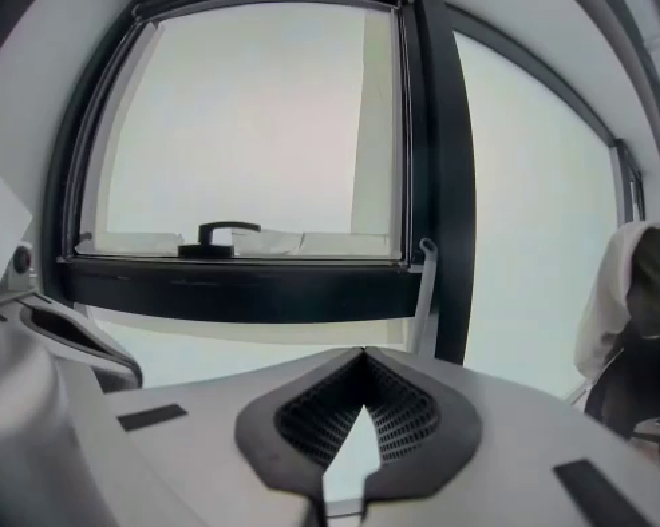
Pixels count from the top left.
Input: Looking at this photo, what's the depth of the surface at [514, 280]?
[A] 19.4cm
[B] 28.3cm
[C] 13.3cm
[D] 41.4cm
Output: D
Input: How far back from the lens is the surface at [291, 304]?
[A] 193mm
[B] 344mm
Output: B
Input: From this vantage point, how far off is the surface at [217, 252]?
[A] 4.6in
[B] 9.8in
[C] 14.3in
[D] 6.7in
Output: C
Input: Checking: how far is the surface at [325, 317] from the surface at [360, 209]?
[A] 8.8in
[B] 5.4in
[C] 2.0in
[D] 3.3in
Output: A
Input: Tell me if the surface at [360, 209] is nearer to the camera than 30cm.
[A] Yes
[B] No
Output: B
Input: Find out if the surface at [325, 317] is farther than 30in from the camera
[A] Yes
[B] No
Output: B
